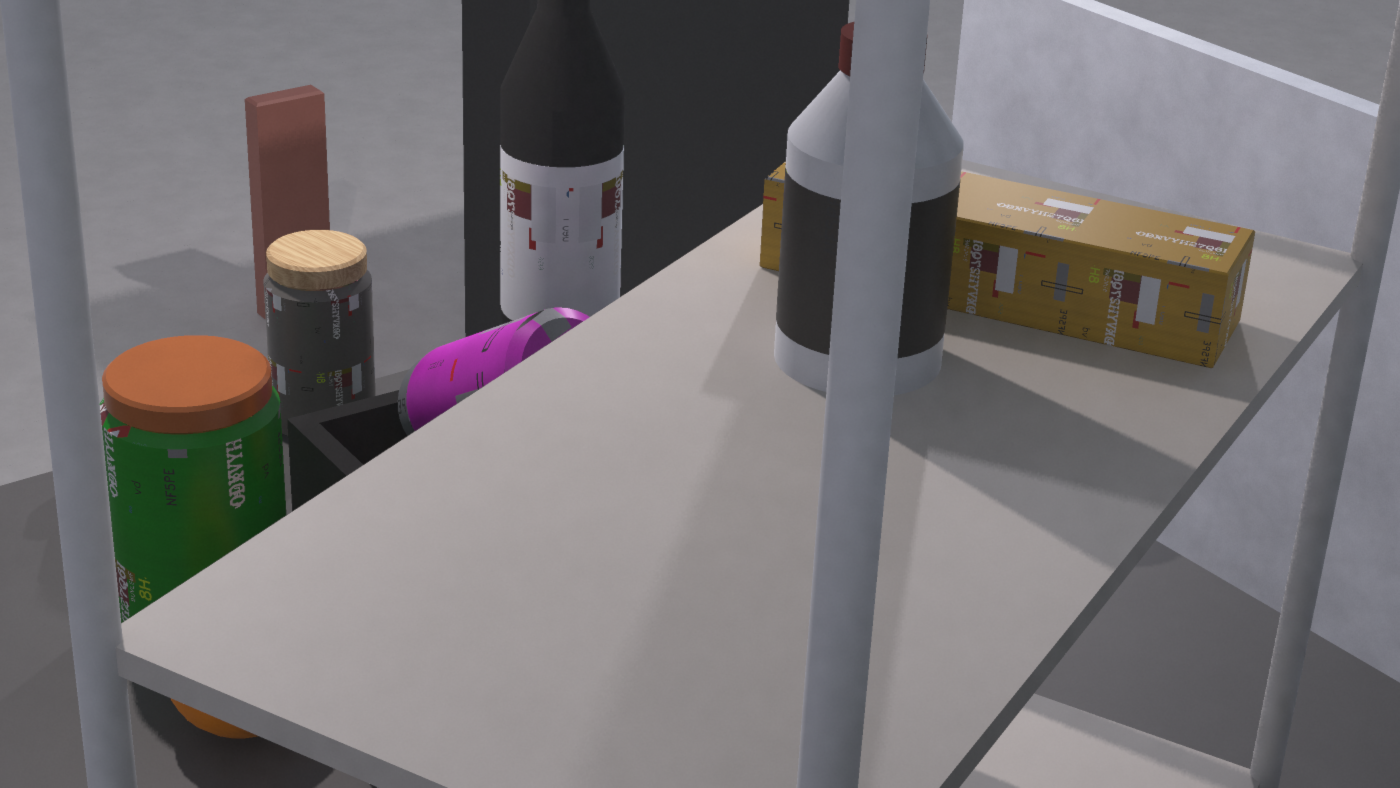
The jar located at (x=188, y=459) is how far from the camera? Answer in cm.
Approx. 105.3 cm.
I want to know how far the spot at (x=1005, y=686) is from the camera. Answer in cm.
Approx. 63.6 cm.
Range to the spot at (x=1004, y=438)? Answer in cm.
Approx. 76.9 cm.
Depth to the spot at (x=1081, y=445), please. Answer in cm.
Approx. 76.7 cm.
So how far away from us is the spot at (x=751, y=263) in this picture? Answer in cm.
Approx. 89.2 cm.
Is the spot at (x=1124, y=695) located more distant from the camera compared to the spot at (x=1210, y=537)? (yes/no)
No.
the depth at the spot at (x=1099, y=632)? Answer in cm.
Approx. 116.9 cm.
